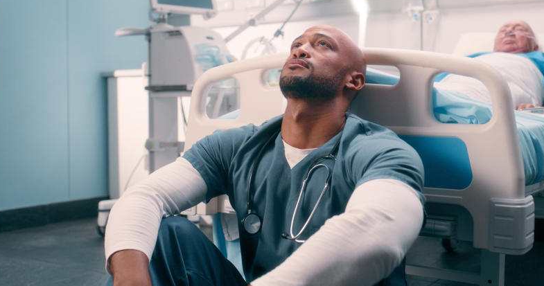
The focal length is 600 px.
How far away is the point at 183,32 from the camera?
291cm

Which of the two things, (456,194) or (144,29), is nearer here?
(456,194)

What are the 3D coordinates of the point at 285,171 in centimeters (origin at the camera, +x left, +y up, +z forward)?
(-3, -6, 132)

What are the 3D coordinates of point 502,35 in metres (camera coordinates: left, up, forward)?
(-1.14, 0.53, 2.94)

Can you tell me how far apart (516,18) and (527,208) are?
214cm

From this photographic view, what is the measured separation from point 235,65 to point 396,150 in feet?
2.41

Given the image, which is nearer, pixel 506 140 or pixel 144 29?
pixel 506 140

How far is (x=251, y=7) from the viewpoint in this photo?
159 inches

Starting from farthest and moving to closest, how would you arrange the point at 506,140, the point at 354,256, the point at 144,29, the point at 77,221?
the point at 77,221, the point at 144,29, the point at 506,140, the point at 354,256

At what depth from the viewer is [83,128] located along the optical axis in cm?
366

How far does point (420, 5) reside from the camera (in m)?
3.33

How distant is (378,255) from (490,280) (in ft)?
1.80

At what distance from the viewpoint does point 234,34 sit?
3244 mm

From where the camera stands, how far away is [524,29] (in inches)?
114

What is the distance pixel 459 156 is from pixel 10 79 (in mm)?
2648

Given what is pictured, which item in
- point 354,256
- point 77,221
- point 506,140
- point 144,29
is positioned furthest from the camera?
point 77,221

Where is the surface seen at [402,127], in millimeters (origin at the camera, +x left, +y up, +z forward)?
(-327, 40, 1489)

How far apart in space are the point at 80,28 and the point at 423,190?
278 cm

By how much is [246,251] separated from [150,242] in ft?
0.80

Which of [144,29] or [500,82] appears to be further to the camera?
[144,29]

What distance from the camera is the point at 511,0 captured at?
10.3 ft

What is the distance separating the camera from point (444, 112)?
1544 millimetres

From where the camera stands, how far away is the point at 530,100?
2.66 meters
